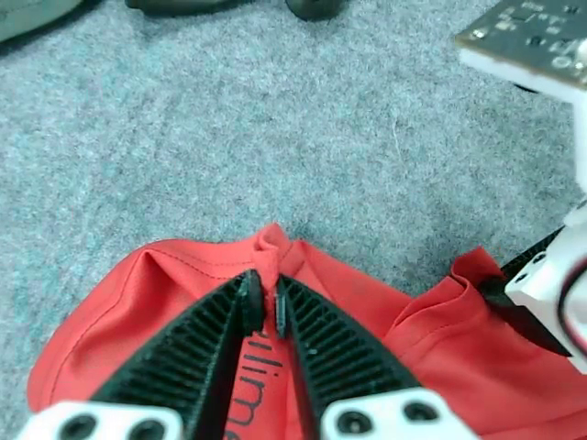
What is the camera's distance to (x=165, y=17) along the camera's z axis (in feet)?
0.75

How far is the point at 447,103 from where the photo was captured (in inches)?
9.07

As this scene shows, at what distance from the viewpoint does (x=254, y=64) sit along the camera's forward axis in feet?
0.75

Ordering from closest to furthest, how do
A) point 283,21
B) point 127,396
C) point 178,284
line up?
point 127,396 < point 178,284 < point 283,21

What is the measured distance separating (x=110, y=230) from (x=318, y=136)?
11.8cm

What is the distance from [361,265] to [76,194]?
14.9 cm

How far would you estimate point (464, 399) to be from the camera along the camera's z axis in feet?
0.58

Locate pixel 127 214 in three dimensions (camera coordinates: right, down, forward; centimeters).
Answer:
(-7.8, 0.0, 21.1)

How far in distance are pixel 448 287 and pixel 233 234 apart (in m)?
0.10

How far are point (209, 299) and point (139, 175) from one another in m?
0.12

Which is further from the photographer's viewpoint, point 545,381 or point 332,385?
point 545,381

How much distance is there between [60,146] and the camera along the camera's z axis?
8.47 inches

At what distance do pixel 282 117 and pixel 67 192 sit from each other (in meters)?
0.12

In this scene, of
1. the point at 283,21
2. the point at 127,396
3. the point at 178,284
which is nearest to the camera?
the point at 127,396

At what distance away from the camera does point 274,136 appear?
0.22m

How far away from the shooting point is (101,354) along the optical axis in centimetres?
16.7

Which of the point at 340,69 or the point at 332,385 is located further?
the point at 340,69

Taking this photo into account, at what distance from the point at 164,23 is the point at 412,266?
0.19 metres

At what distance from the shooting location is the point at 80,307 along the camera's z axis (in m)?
0.19

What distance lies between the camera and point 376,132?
8.92 inches

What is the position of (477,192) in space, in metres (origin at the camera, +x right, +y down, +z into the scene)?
(0.105, -0.011, 0.224)

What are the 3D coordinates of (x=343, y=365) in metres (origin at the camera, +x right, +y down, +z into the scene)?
(0.013, 0.033, 0.090)

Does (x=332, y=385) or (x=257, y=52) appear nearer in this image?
(x=332, y=385)
